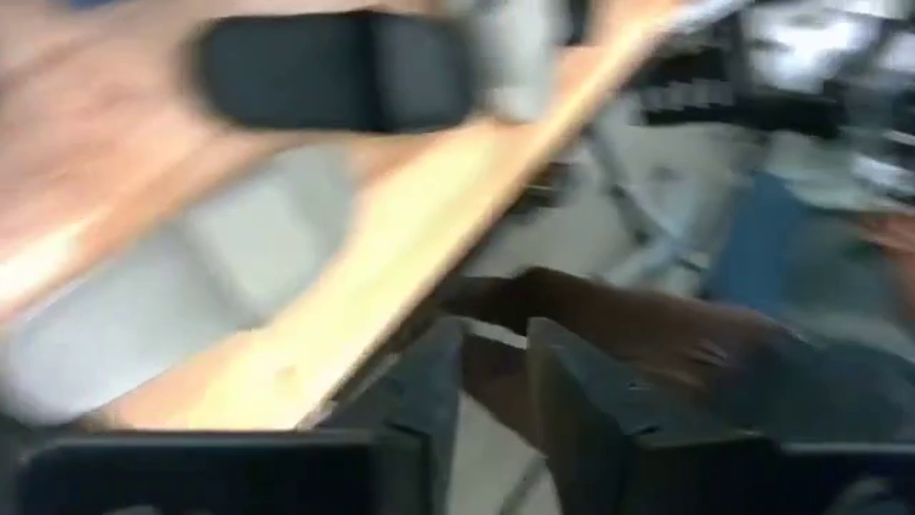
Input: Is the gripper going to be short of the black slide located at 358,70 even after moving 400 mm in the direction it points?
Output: No.
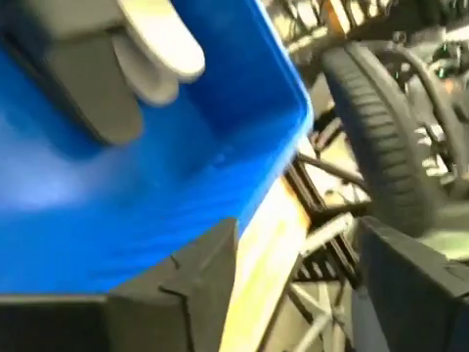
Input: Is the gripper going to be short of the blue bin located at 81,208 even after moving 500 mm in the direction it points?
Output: No.
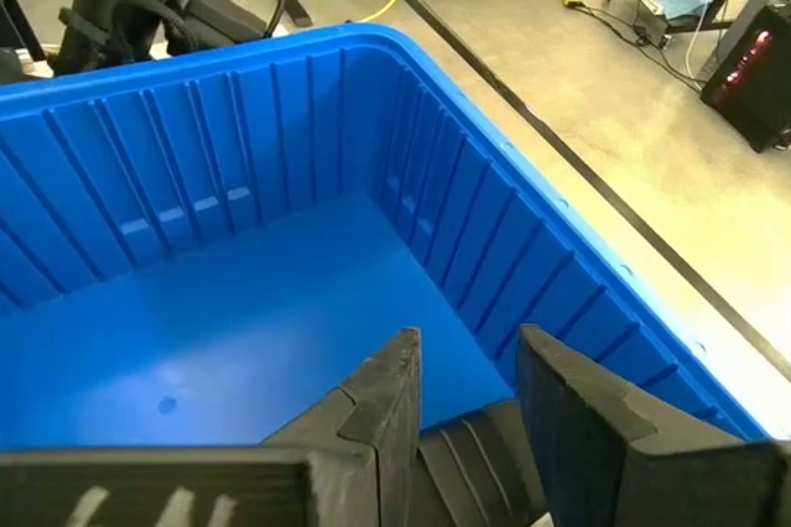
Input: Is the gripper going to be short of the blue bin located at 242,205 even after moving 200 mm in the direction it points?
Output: Yes.
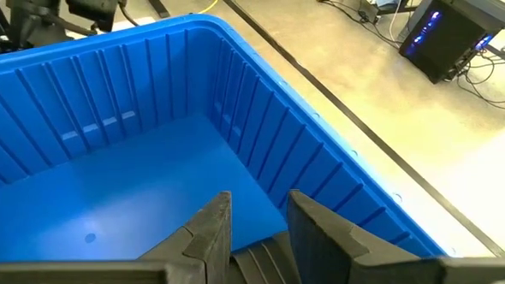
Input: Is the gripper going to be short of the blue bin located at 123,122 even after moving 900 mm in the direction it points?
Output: No.
